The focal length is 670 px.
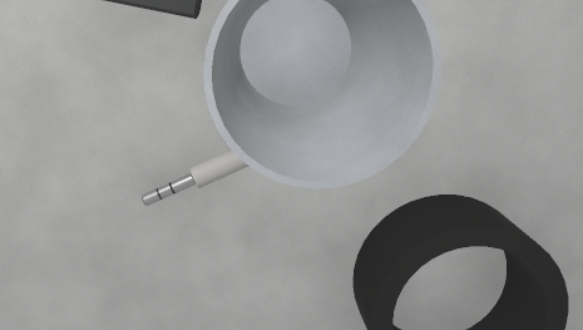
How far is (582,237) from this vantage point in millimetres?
386

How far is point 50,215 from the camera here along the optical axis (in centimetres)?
35.1

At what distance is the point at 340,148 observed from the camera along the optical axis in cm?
28.7

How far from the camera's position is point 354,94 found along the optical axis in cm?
32.2

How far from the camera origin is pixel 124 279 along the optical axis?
0.365 meters

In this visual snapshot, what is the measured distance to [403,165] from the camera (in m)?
0.364

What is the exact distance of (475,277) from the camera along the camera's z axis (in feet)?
1.266
